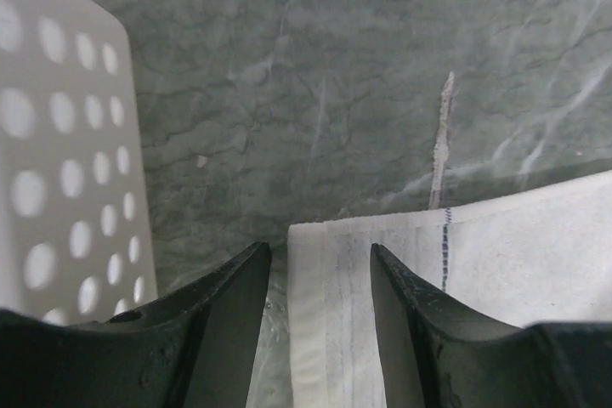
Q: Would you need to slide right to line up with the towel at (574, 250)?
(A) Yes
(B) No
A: (A)
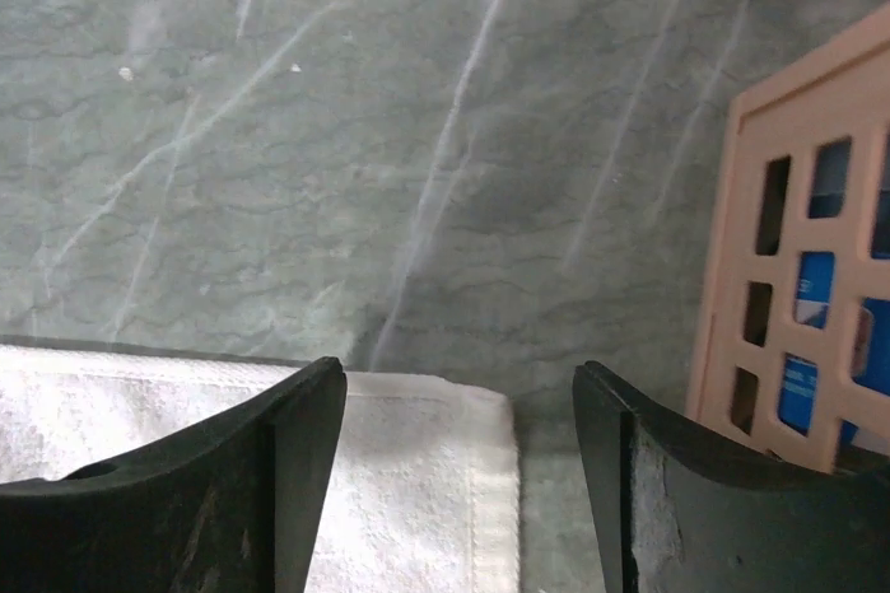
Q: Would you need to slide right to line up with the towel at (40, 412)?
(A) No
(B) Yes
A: (A)
